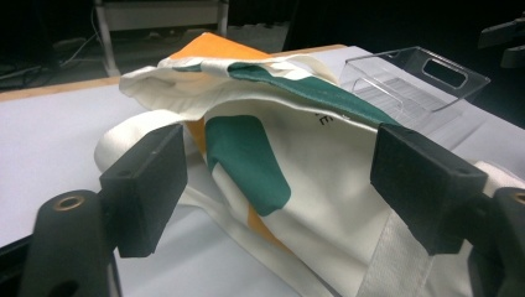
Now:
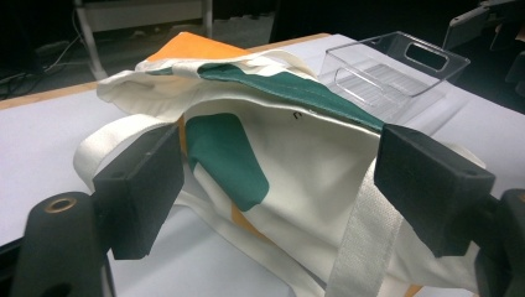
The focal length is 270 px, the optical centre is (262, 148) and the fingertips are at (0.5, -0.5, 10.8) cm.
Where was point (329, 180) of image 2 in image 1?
[355, 188]
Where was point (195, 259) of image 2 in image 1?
[205, 262]
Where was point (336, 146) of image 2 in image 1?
[364, 154]
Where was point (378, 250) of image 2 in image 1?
[414, 265]
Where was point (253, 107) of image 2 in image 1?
[278, 110]
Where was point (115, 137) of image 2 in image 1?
[139, 131]
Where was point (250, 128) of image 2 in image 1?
[272, 131]
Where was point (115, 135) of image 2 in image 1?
[139, 129]
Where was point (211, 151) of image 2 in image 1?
[231, 152]
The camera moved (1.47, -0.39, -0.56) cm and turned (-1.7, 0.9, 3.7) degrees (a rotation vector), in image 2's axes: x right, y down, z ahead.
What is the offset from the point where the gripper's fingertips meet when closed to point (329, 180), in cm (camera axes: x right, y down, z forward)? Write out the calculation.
In image 1: (355, 188)
Lens distortion: small
Without the rotation = (355, 188) rotated by (1.7, -0.9, -3.7) degrees = (352, 174)
Shift in x = 352 - 329 = 23 px
Pixels from centre = 352 - 262 = 90 px
Depth = (focal length * move right - pixels from centre * move ahead) / shift = (270 * 1.47 - 90 * (-0.56)) / 23 = (396.9 - (-50.4)) / 23 = 447.3 / 23 = 19.4 cm
Right of the camera = (x - centre x) * depth / focal length = (329 - 262) * 19.4 / 270 = 4.8 cm
Down from the camera = (y - centre y) * depth / focal length = (180 - 148) * 19.4 / 270 = 2.3 cm
Offset = (right, down, depth) - fingertips = (4.8, 2.3, 19.4) - (0.5, -0.5, 10.8) = (4.3, 2.8, 8.6) cm
Would the fingertips close on that exact spot? no
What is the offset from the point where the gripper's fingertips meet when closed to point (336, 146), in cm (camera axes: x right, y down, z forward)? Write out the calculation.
In image 1: (364, 154)
Lens distortion: small
Without the rotation = (364, 154) rotated by (1.7, -0.9, -3.7) degrees = (359, 140)
Shift in x = 359 - 336 = 23 px
Pixels from centre = 359 - 262 = 97 px
Depth = (focal length * move right - pixels from centre * move ahead) / shift = (270 * 1.47 - 97 * (-0.56)) / 23 = (396.9 - (-54.32)) / 23 = 451.22 / 23 = 19.6 cm
Right of the camera = (x - centre x) * depth / focal length = (336 - 262) * 19.6 / 270 = 5.4 cm
Down from the camera = (y - centre y) * depth / focal length = (146 - 148) * 19.6 / 270 = -0.1 cm
Offset = (right, down, depth) - fingertips = (5.4, -0.1, 19.6) - (0.5, -0.5, 10.8) = (4.9, 0.4, 8.8) cm
Would the fingertips close on that exact spot? no
